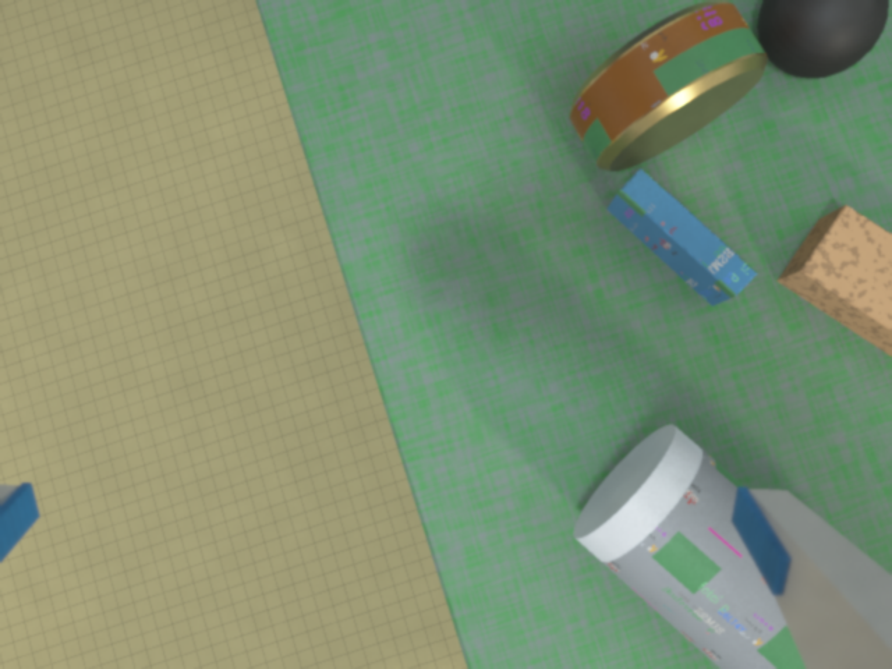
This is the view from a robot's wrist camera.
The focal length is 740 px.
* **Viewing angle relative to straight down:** 6°
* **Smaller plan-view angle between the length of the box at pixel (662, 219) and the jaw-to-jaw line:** 44°
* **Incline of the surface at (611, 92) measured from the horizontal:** 49°
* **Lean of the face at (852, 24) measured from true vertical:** 54°
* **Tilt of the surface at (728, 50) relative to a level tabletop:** 19°
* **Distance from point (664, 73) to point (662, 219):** 0.069 m
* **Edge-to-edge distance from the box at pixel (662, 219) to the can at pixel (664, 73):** 0.007 m
